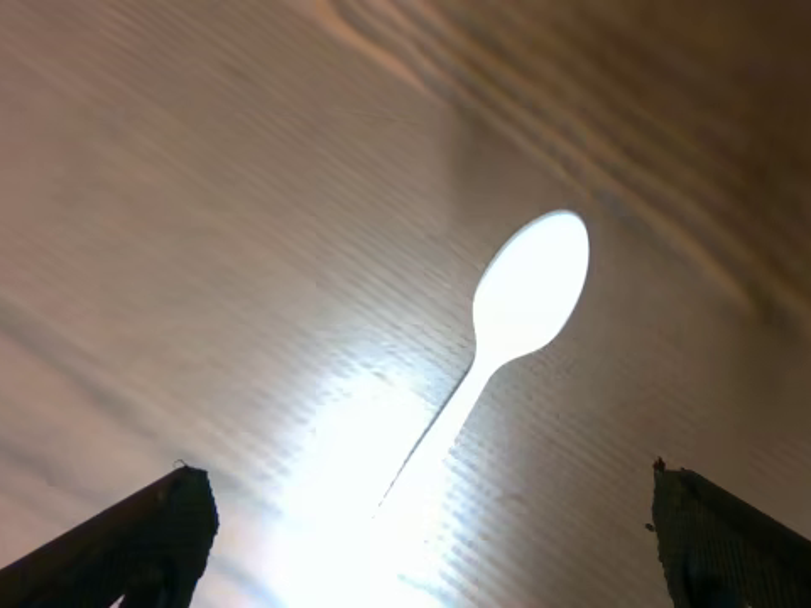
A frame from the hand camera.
> In which direction and by how much should the end effector translate sideways to align with the spoon @ (531,284), in millimeters?
right 40
> Along the approach direction, how far is the spoon @ (531,284) past the fingertips, in millimeters? Number only.
123
